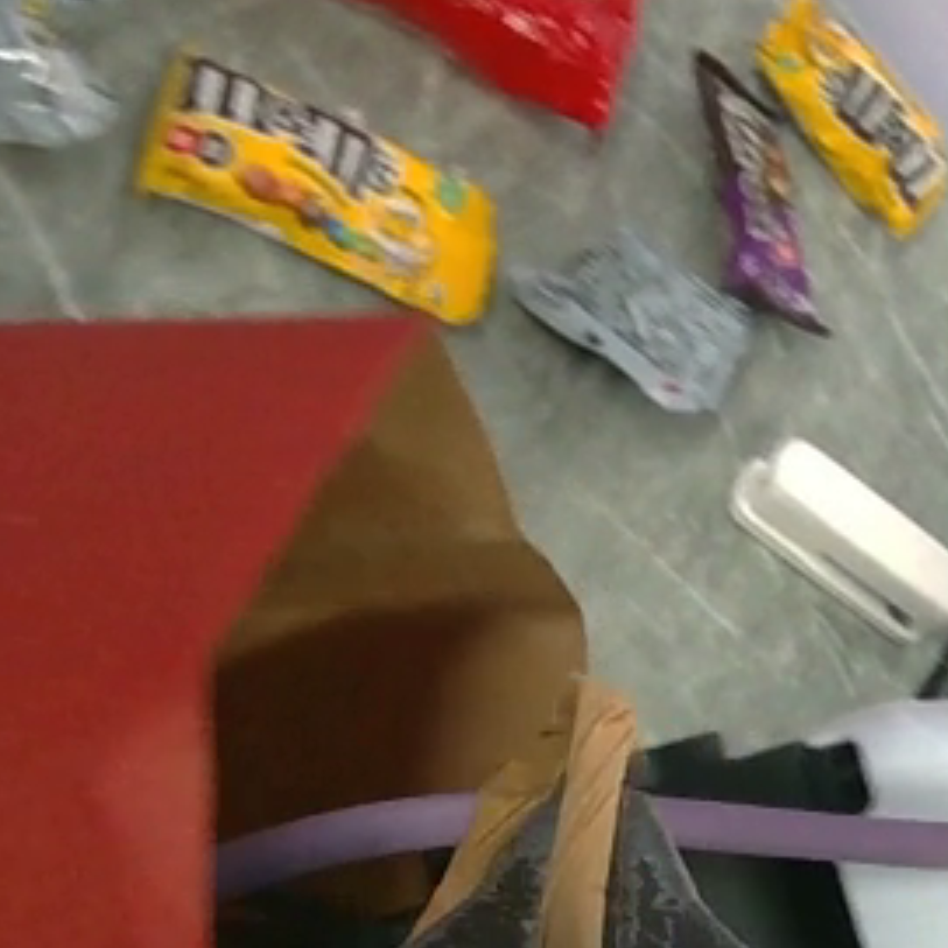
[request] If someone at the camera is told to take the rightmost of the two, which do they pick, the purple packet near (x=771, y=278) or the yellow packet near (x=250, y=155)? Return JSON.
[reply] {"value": "the purple packet"}
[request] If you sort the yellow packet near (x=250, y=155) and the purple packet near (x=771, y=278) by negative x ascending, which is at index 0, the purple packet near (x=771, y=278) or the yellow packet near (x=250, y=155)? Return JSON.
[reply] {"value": "the purple packet"}
